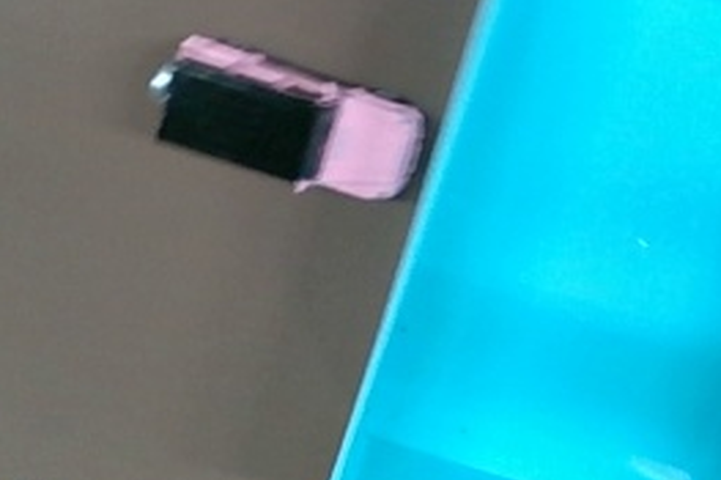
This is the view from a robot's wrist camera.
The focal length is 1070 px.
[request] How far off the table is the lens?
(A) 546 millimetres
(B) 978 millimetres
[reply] (A)
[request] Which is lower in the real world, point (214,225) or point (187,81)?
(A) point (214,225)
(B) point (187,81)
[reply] (A)
